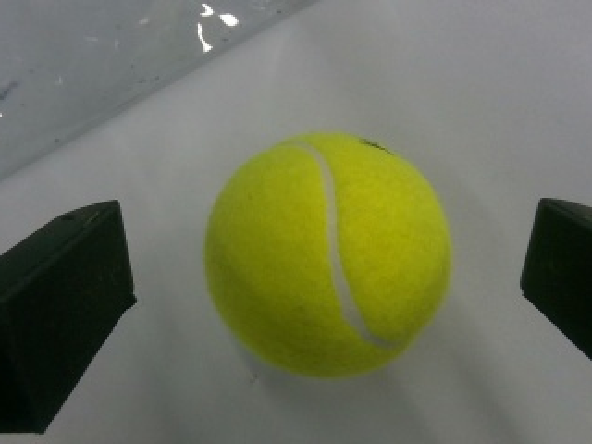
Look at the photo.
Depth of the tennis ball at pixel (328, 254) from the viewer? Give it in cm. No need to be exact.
~9 cm

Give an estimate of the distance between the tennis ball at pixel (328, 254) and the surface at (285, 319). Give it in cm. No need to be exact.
~2 cm

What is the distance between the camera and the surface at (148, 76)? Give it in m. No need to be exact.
~0.17 m

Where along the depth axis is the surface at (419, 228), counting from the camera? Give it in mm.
~92 mm

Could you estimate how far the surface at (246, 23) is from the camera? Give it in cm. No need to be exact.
~17 cm

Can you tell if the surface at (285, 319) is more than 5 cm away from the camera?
Yes

